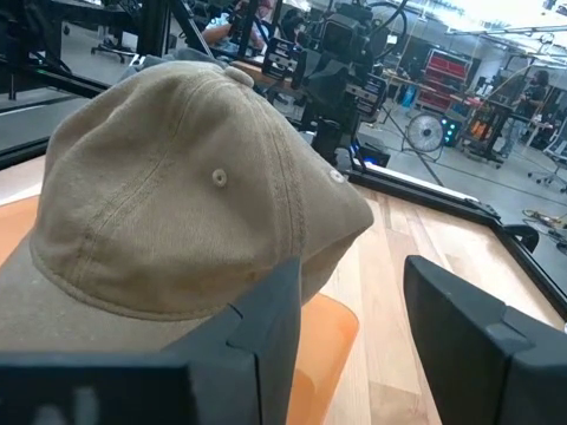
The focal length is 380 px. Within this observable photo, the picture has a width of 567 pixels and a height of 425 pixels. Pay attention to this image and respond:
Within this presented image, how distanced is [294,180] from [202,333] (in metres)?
0.134

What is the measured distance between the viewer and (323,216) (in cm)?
19.7

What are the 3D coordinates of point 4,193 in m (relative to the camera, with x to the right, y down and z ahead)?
(-0.272, -0.019, 0.393)

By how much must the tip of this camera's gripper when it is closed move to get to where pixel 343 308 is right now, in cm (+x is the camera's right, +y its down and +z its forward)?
(3.8, 7.2, 25.1)

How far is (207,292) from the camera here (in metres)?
0.186

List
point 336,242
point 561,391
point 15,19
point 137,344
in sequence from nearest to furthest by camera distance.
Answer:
1. point 561,391
2. point 137,344
3. point 336,242
4. point 15,19

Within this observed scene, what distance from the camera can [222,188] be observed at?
7.42 inches

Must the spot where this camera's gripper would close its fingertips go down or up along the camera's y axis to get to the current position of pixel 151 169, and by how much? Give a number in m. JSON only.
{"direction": "up", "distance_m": 0.040}

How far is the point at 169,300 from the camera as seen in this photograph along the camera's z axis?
0.184 m

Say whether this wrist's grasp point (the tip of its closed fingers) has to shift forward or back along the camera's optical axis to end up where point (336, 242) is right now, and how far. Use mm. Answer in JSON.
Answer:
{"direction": "forward", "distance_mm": 98}

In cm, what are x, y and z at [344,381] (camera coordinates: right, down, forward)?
(4.7, 13.0, 29.1)

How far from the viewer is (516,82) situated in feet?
13.418

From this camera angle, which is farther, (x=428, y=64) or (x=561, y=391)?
(x=428, y=64)

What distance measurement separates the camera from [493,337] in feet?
0.200

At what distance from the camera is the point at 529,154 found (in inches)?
165.53

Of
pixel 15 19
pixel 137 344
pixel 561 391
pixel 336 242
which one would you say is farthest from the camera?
pixel 15 19

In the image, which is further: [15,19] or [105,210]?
[15,19]

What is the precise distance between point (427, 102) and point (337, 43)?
13.253 ft

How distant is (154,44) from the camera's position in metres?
0.735

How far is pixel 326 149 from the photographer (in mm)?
724

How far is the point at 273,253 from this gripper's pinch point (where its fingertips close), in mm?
81

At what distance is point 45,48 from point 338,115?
633mm

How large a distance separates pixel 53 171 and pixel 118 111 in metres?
0.044

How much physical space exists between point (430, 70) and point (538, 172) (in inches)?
66.49

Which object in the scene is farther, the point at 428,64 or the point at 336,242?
the point at 428,64

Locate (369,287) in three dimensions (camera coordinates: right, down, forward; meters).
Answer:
(0.091, 0.079, 0.402)

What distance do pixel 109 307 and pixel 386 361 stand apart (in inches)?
9.01
